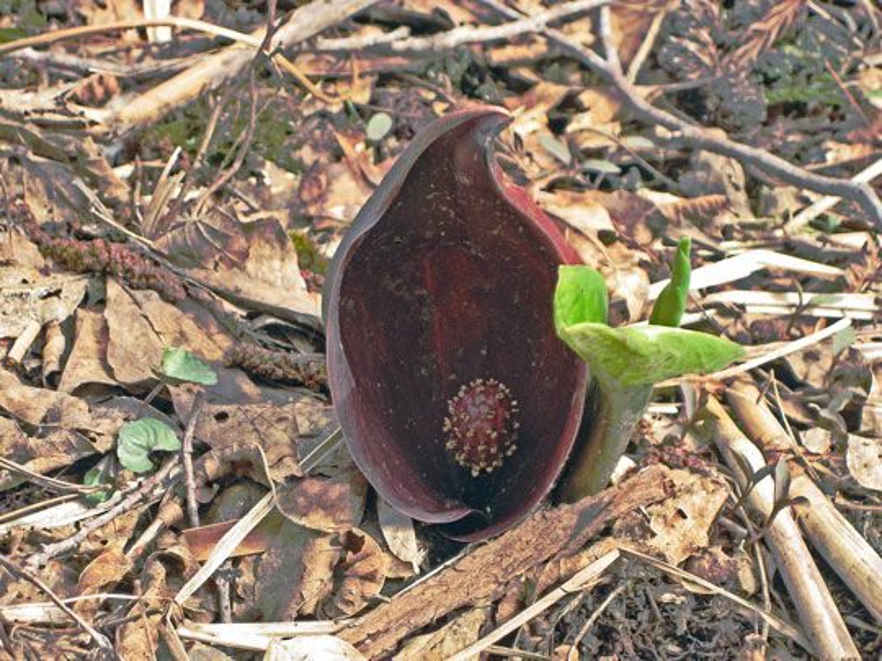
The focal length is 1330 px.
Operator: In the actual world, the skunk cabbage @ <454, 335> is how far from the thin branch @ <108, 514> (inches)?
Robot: 5 in.
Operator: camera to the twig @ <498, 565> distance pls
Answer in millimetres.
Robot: 421 mm.
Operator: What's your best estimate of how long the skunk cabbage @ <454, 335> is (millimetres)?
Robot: 134 mm.
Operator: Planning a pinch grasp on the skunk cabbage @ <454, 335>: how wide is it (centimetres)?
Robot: 7 cm.
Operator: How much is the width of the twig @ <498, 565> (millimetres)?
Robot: 15 mm.
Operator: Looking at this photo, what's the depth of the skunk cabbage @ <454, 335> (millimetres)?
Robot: 437 mm.
